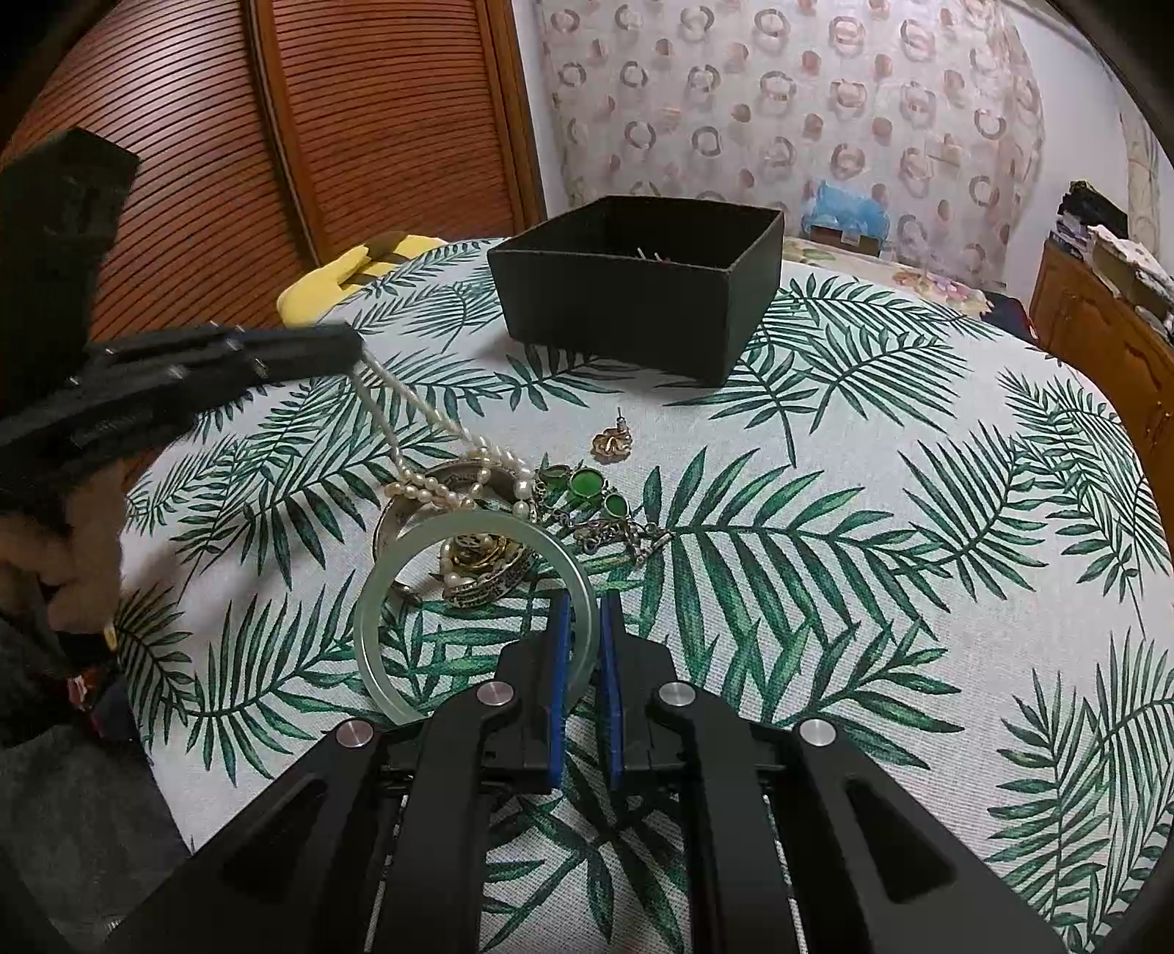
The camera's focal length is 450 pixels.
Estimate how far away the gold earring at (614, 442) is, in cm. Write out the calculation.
Physical size ≈ 1.9 cm
Opposite edges: (596, 459), (630, 429)
Apparent size = √((630 - 596)² + (459 - 429)²) = 45 px
Distance = focal length × physical size / apparent size = 450 × 1.9 / 45 = 19.0 cm
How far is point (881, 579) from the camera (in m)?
0.121
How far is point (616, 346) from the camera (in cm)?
21.0
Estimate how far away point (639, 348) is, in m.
0.204
